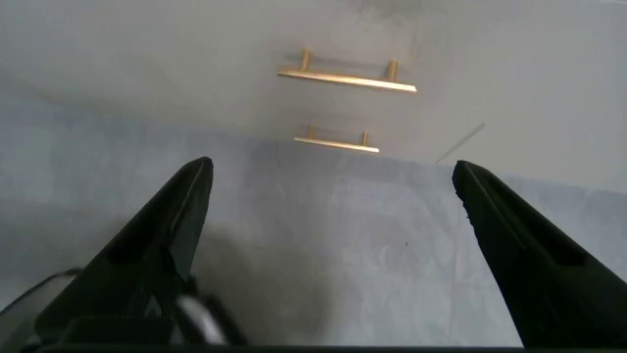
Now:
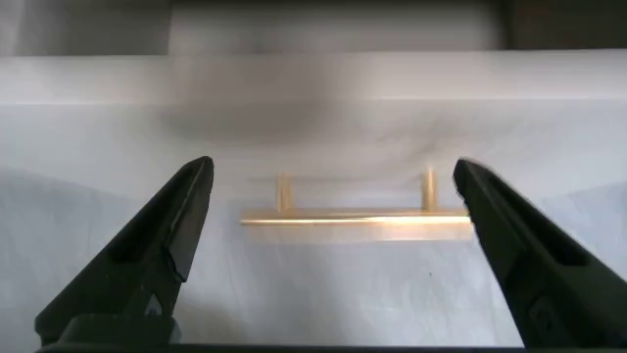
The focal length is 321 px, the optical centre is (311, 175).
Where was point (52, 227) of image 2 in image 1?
[107, 152]
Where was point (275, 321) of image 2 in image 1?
[272, 258]
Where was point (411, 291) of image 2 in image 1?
[388, 255]
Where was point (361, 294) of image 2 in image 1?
[346, 249]
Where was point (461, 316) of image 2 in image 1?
[427, 283]
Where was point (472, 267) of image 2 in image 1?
[443, 244]
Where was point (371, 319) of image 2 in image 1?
[351, 271]
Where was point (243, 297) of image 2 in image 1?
[249, 234]
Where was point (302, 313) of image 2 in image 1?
[295, 255]
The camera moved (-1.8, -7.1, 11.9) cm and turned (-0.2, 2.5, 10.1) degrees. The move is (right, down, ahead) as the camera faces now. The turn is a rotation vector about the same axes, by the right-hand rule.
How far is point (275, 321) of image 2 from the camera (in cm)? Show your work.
Same point in image 1: (272, 258)
Lens distortion: small
With the camera's turn undone = (272, 258) rotated by (0.2, -2.5, -10.1) degrees = (273, 264)
Parallax in y = 264 − 321 = -57 px
Pixels from centre = 264 − 175 = 89 px
Depth = (focal length × move down − pixels from centre × move ahead) / parallax = (321 × (-7.1) − 89 × 11.9) / (-57) = (-2279.1 − 1059.1) / (-57) = -3338.2 / (-57) = 58.6 cm
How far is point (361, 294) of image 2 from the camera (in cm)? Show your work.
Same point in image 1: (346, 249)
Lens distortion: small
With the camera's turn undone = (346, 249) rotated by (0.2, -2.5, -10.1) degrees = (344, 241)
Parallax in y = 241 − 294 = -53 px
Pixels from centre = 241 − 175 = 66 px
Depth = (focal length × move down − pixels from centre × move ahead) / parallax = (321 × (-7.1) − 66 × 11.9) / (-53) = (-2279.1 − 785.4) / (-53) = -3064.5 / (-53) = 57.8 cm
